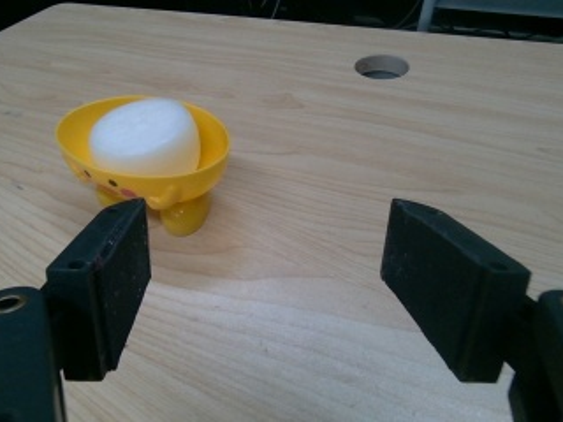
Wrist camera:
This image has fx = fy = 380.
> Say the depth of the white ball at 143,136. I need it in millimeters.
Roughly 218mm.
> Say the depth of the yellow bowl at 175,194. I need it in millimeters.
Roughly 212mm.
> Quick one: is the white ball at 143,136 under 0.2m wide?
Yep
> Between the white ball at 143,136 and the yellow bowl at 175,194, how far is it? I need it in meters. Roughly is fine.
Close to 0.04m.
